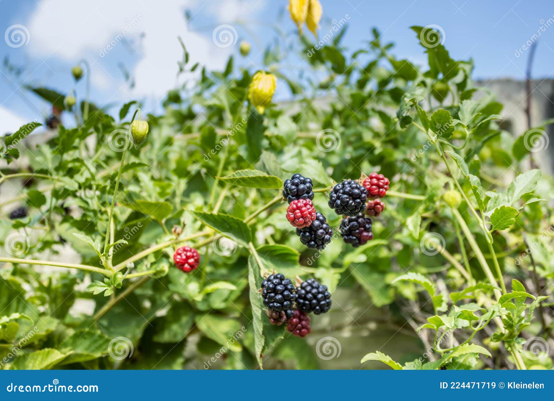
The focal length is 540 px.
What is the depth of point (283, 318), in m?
0.310
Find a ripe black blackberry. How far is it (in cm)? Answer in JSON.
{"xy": [348, 198], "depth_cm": 29.4}
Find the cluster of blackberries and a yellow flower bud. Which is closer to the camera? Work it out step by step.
Cluster of blackberries: pixel (306, 213), depth ≈ 29.1 cm
Yellow flower bud: pixel (262, 90), depth ≈ 36.6 cm
Depths: 29.1 < 36.6
Closer to the camera: cluster of blackberries
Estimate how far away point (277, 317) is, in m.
0.311
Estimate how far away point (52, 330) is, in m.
0.376
